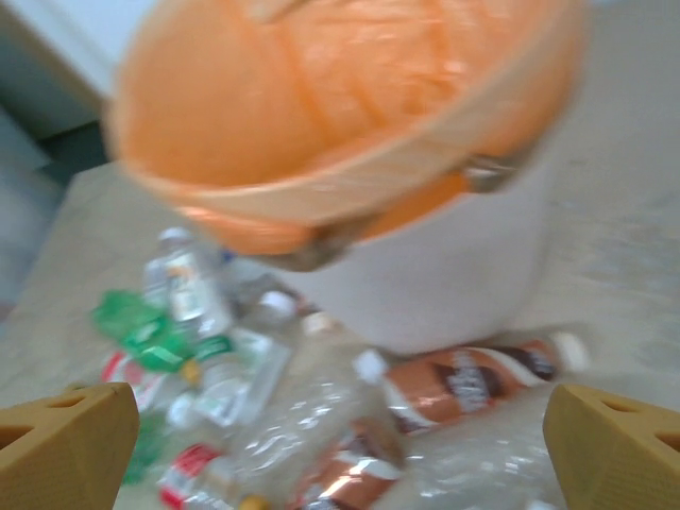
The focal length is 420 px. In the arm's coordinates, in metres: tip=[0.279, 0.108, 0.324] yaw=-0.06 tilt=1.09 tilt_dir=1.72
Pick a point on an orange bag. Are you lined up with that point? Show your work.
Orange bag: at (320, 97)
Spot straight below the gripper: (486, 491)
Offset right in the image: about -0.077 m
Offset up in the image: about 0.319 m
Image right, in the arm's axes = (cos(yaw), sin(yaw)) = (cos(-0.06), sin(-0.06)) = (0.998, -0.060)
Image up, in the arm's axes = (-sin(yaw), cos(yaw)) = (0.060, 0.998)
Move = offset right * image right + offset up * image up = -0.077 * (0.998, -0.060) + 0.319 * (0.060, 0.998) = (-0.058, 0.323) m
Goal = tip + move = (0.279, 0.108) + (-0.058, 0.323) = (0.221, 0.431) m
Distance to move = sqrt((-0.058)^2 + 0.323^2) = 0.328 m
Lined up (within 0.02 m)? 0.328 >= 0.02, so no
